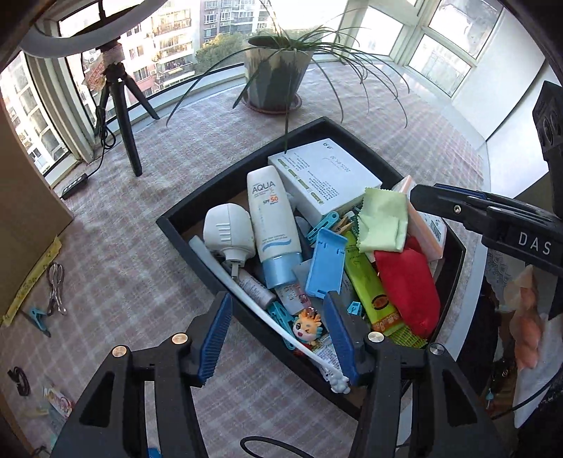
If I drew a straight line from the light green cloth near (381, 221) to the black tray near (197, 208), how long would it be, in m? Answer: Around 0.223 meters, point to point.
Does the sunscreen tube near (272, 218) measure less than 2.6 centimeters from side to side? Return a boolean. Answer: False
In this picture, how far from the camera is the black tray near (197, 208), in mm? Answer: The black tray near (197, 208) sits about 243 millimeters away.
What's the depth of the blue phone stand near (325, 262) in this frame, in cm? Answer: Approximately 22.2 centimeters.
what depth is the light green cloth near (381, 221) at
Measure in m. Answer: 0.246 meters, roughly.
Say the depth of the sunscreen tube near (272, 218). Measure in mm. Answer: 229 millimeters.
